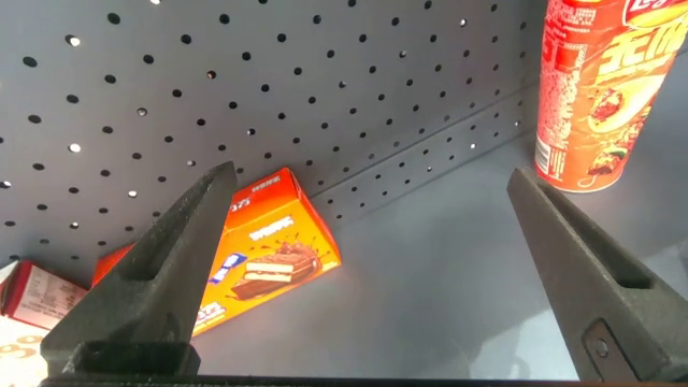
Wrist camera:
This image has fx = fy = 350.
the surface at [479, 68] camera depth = 27.9 cm
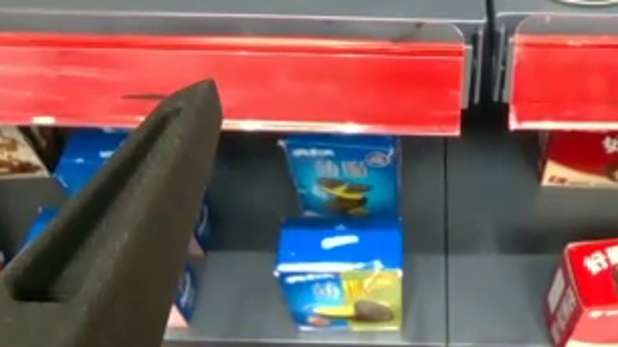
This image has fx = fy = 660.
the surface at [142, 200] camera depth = 9.8 cm
